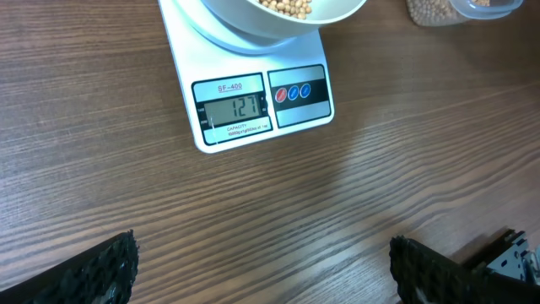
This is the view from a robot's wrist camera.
Horizontally speaking, is the bowl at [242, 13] right of the tool tip?
no
whats the distance to the scale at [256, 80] from the gripper fingers
[centimeters]
18.7 cm
The bowl is how far from the camera? [centimeters]
18.4 cm
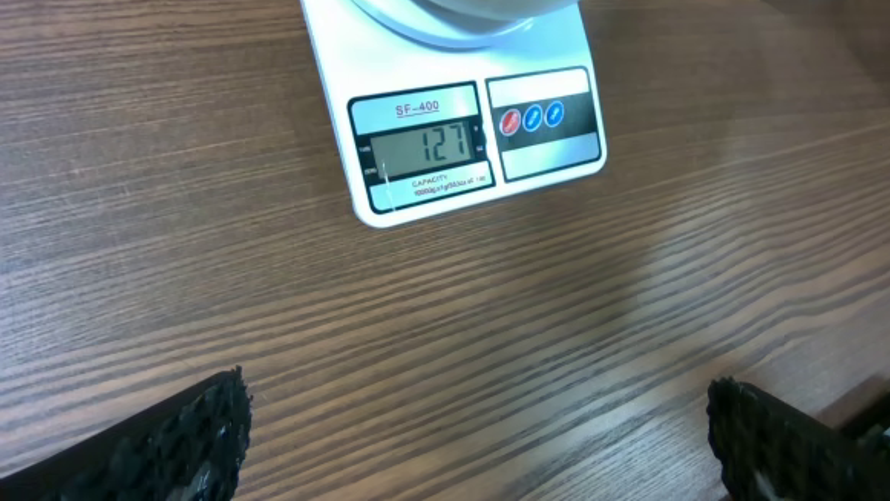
Horizontally speaking, is the scale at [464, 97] right of the tool tip?
no
The scale is how far from the camera? [centimeters]
25.3 cm
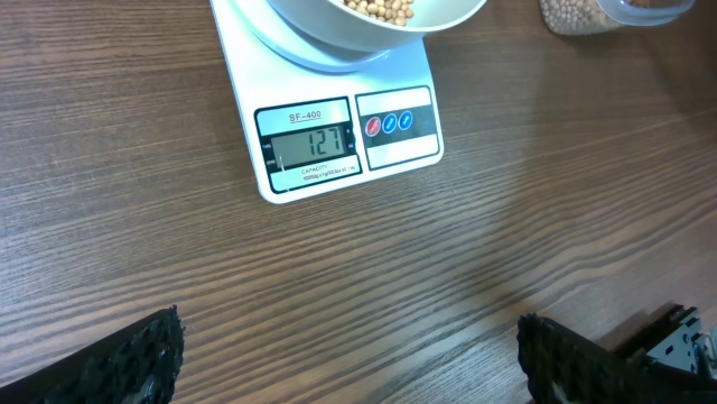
Horizontally speaking, is the scale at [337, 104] right of the tool tip?
no
The scale is how far from the camera? [centimeters]
25.2 cm
